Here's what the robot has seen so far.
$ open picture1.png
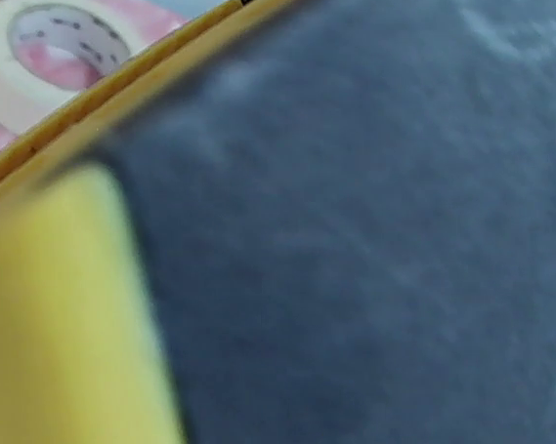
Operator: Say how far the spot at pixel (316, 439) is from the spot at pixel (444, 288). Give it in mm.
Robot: 11 millimeters
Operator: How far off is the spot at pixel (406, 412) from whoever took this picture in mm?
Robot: 36 millimeters
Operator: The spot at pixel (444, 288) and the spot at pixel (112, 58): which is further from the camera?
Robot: the spot at pixel (112, 58)
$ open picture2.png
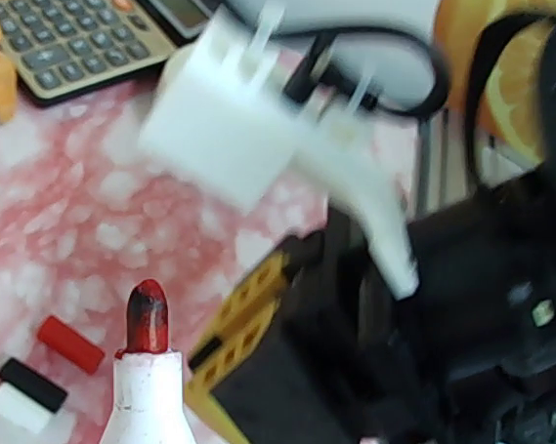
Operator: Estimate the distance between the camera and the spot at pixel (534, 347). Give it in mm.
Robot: 197 millimeters
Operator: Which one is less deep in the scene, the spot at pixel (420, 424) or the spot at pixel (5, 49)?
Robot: the spot at pixel (420, 424)
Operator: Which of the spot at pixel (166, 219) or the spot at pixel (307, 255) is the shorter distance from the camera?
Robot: the spot at pixel (307, 255)
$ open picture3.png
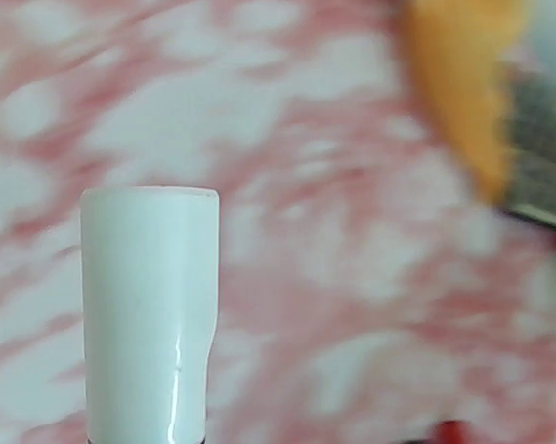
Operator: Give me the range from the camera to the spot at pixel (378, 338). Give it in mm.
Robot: 375 millimeters
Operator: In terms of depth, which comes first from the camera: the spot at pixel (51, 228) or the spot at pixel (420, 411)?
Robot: the spot at pixel (51, 228)
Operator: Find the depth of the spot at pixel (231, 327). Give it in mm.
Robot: 328 millimeters
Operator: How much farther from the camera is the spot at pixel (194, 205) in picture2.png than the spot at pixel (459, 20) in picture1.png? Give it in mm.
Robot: 414 millimeters
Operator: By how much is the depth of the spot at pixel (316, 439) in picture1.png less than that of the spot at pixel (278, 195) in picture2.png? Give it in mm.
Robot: 451 millimeters
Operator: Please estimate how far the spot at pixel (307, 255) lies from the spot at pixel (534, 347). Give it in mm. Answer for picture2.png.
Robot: 85 millimeters
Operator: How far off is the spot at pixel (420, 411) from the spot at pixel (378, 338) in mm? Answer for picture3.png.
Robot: 51 millimeters
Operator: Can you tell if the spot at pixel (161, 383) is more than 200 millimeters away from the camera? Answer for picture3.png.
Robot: no
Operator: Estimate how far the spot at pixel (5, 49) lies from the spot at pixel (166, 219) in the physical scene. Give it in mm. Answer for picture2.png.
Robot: 178 millimeters
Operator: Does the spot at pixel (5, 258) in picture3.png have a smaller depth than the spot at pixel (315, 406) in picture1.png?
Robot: no
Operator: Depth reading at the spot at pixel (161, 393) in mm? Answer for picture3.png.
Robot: 75 millimeters
